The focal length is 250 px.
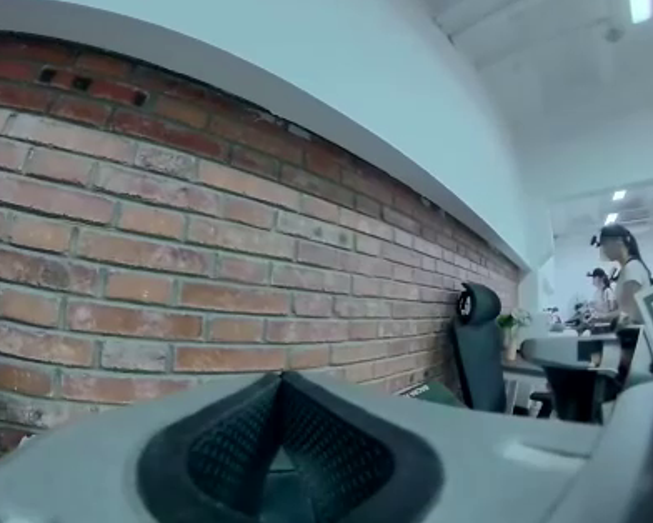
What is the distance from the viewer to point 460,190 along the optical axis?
0.867 meters

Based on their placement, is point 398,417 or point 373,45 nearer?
point 398,417

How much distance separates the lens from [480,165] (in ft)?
3.585

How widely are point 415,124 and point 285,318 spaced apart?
66.0cm

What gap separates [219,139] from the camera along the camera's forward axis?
445 mm

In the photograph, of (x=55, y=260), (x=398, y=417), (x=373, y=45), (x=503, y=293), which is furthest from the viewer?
(x=503, y=293)

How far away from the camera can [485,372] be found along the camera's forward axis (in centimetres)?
97.9

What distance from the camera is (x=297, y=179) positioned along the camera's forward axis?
1.864ft

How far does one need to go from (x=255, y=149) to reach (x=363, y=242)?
37.9 cm

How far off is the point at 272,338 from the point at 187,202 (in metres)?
0.318

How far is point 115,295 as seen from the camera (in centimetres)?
31.3

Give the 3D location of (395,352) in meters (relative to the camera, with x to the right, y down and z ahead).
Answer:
(0.223, 0.286, 0.779)

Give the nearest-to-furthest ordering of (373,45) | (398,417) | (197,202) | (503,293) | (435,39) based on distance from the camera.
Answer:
(398,417) → (197,202) → (373,45) → (435,39) → (503,293)

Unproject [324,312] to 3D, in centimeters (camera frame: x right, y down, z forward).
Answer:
(-0.5, 12.1, 59.5)

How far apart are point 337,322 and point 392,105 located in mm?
589

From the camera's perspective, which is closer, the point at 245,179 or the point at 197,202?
the point at 197,202

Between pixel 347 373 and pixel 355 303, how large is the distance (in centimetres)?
18.5

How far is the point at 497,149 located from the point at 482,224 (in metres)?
0.730

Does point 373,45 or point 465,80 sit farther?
point 465,80

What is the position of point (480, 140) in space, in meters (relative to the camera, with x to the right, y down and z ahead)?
(0.830, -0.620, 1.181)

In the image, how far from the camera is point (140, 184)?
1.135 feet

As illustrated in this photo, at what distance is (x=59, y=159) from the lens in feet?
0.821

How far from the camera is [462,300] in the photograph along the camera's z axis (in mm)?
1107
